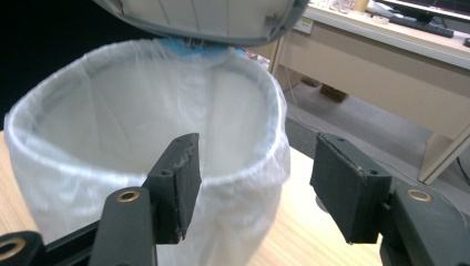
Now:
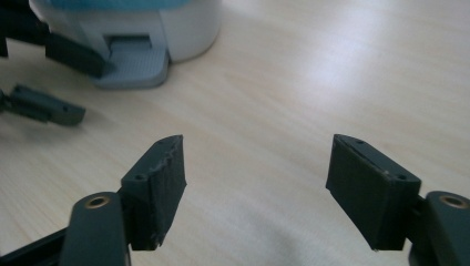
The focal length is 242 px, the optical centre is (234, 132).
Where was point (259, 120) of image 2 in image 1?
out of view
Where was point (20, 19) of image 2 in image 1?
moved
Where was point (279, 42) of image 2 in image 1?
out of view
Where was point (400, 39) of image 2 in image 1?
out of view
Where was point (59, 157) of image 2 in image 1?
out of view
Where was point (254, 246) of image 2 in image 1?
out of view
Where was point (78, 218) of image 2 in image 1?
on the gripper
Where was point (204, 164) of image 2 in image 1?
out of view
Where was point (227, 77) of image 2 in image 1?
out of view
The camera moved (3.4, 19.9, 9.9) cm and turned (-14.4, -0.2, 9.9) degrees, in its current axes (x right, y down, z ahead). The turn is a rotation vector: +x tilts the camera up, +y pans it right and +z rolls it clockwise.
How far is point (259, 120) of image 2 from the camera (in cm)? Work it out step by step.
In image 1: out of view, so can't triangulate
Depth by eye ≈ 19.9 cm
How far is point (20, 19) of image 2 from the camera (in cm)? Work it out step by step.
In image 1: it moved, so can't triangulate
Depth by eye ≈ 16.7 cm
